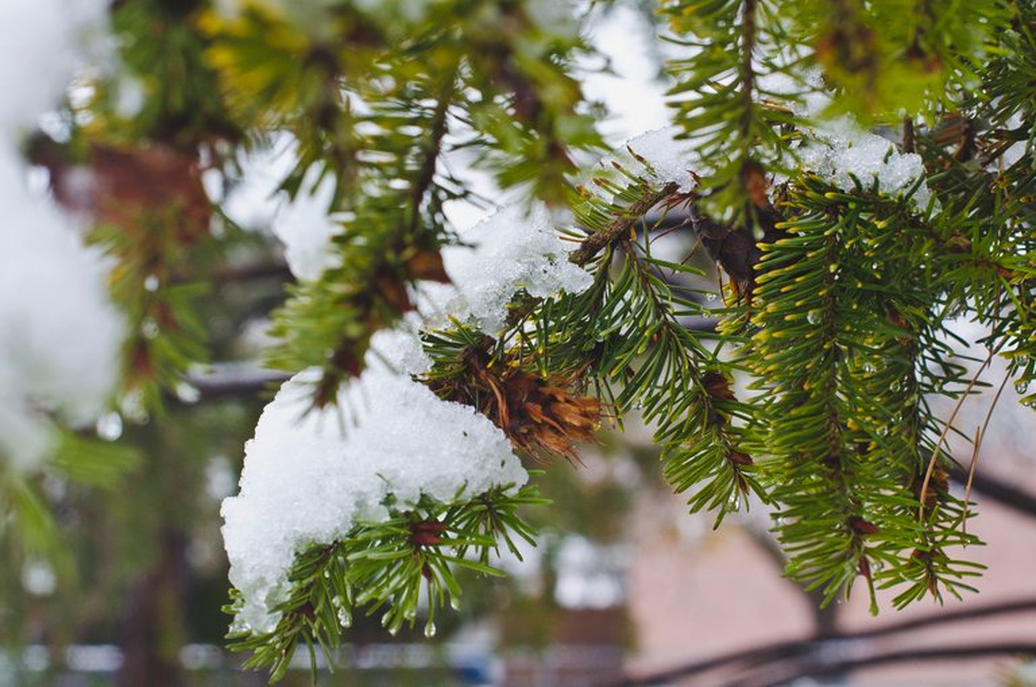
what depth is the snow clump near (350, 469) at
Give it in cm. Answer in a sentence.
The depth is 40.0 centimeters.
